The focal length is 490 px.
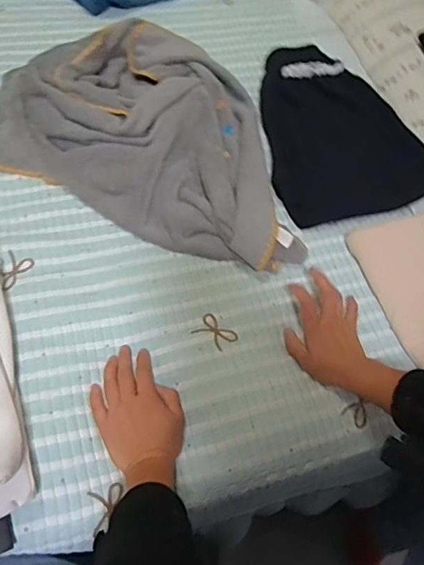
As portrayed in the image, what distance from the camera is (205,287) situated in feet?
2.29

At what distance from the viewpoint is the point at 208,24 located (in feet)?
3.55

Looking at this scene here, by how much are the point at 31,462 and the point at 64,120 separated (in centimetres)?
50.0

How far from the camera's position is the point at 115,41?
914mm

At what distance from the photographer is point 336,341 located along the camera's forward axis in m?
0.63

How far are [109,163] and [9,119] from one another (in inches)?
7.03

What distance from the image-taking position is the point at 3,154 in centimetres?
77.3

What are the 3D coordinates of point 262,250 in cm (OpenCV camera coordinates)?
(7.4, -4.6, 71.4)

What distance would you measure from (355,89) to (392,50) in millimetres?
199

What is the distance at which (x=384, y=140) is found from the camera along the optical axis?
2.701 ft

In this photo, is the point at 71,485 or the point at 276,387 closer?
the point at 71,485

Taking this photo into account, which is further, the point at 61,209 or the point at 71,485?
the point at 61,209

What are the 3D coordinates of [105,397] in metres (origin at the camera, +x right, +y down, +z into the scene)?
(-0.128, 0.139, 0.597)

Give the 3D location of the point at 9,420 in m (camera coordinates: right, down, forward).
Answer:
(-0.208, 0.142, 0.513)

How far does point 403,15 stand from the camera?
1.00 meters

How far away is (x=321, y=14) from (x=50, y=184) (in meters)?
0.72

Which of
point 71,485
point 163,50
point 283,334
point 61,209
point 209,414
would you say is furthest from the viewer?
point 163,50

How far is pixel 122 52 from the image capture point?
2.990 feet

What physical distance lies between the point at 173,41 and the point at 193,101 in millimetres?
159

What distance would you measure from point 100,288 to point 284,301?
0.840 feet

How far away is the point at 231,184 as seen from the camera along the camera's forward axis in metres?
0.79

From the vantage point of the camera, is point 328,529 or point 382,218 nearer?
point 382,218

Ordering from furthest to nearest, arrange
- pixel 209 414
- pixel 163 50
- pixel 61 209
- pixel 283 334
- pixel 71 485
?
pixel 163 50 > pixel 61 209 > pixel 283 334 > pixel 209 414 > pixel 71 485
